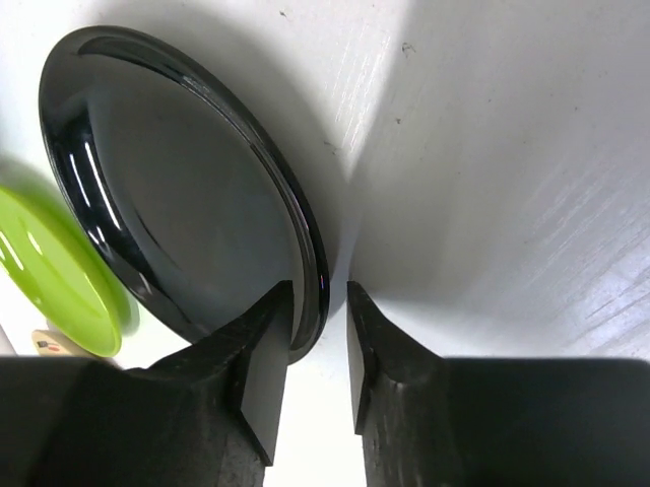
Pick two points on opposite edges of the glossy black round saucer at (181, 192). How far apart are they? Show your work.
Physical size ≈ 14.6 cm
Edge pixels: (62, 40), (307, 350)
Apparent size = √((307 − 62)² + (350 − 40)²) = 395 px
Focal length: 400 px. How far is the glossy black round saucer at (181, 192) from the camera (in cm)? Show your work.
Depth = focal length × physical size / apparent size = 400 × 14.6 / 395 = 14.8 cm
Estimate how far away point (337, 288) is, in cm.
15.6
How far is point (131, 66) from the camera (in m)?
0.132
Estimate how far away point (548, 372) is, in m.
0.033
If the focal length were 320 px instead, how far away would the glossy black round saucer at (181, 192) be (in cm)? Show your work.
Depth = focal length × physical size / apparent size = 320 × 14.6 / 395 = 11.8 cm
